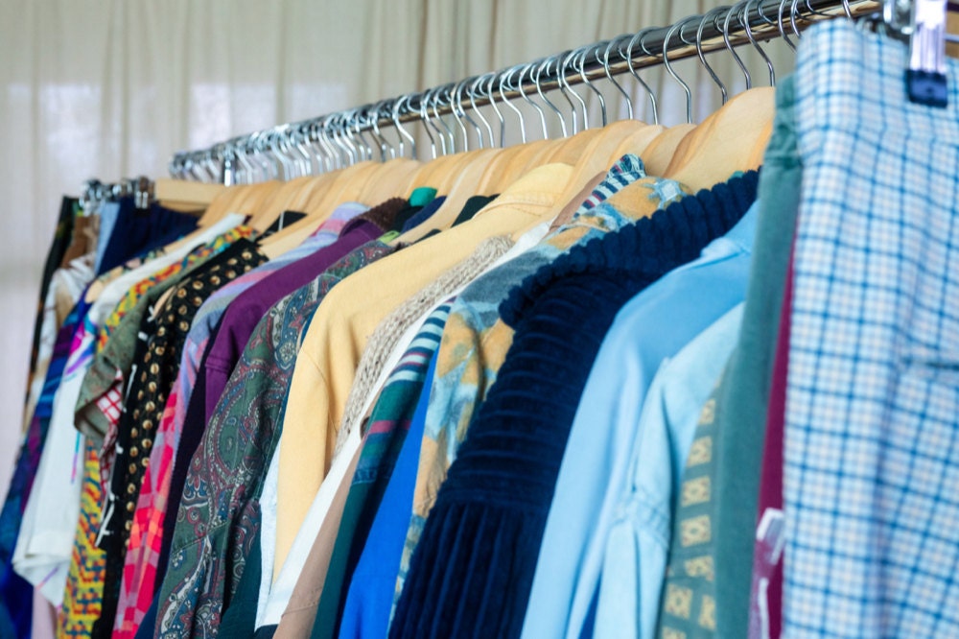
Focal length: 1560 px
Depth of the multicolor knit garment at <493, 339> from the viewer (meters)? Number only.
1.43
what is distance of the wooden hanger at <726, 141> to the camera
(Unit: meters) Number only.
1.60
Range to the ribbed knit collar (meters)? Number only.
1.37
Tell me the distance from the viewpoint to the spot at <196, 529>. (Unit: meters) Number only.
1.77
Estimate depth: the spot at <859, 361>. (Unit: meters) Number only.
1.06
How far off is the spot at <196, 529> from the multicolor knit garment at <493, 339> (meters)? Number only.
0.53
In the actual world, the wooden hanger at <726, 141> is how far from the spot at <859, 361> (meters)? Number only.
0.57
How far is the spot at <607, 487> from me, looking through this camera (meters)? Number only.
1.24
